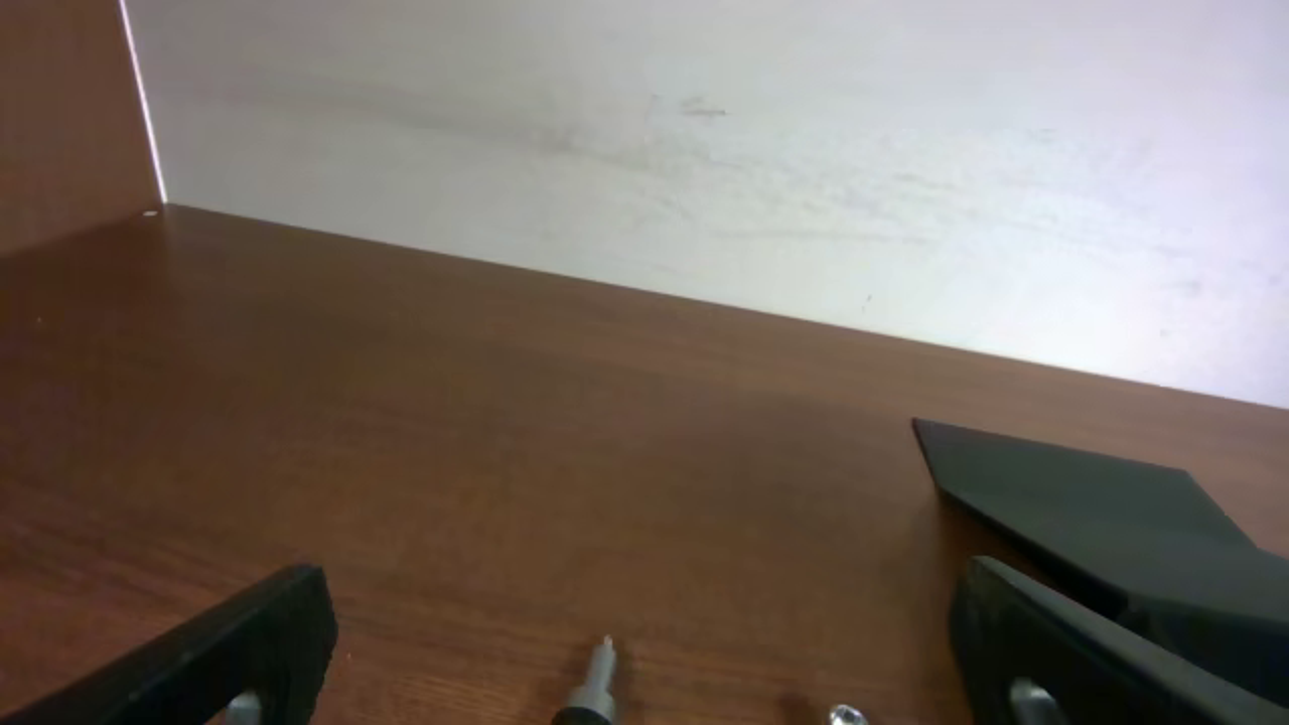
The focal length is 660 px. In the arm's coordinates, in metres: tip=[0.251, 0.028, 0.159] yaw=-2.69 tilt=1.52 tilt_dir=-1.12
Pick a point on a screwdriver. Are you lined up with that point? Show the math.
Screwdriver: pixel (593, 693)
Where the gripper would land if lowered straight down: below the image
Offset right in the image ≈ 0.003 m
Offset up in the image ≈ 0.086 m
Image right, in the arm's axes = (cos(yaw), sin(yaw)) = (cos(-2.69), sin(-2.69)) = (-0.900, -0.436)
Image up, in the arm's axes = (-sin(yaw), cos(yaw)) = (0.436, -0.900)
Move = offset right × image right + offset up × image up = 0.003 × (-0.900, -0.436) + 0.086 × (0.436, -0.900) = (0.035, -0.079) m
Goal = tip + move = (0.251, 0.028) + (0.035, -0.079) = (0.286, -0.051) m
Distance to move = √(0.035² + (-0.079)²) = 0.086 m
Lined up (within 0.02 m)? 0.086 ≥ 0.02, so no
